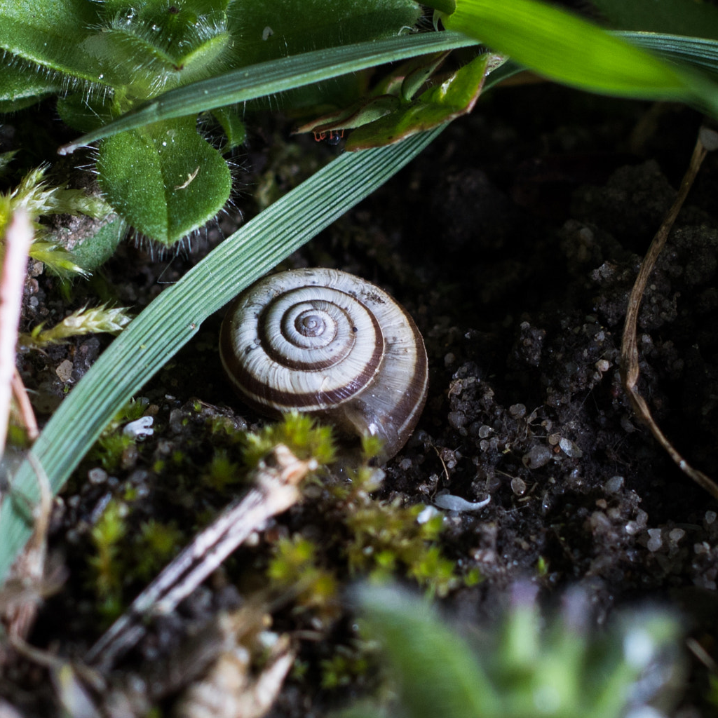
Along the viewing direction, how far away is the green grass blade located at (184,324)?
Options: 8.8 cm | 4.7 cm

8.8 cm

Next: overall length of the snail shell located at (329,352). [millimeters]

11 mm

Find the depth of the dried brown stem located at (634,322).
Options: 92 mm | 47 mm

92 mm

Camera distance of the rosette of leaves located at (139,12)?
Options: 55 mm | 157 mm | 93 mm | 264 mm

93 mm

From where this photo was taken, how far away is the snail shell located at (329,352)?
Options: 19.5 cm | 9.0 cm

9.0 cm

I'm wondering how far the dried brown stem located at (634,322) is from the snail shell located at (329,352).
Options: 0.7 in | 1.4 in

0.7 in

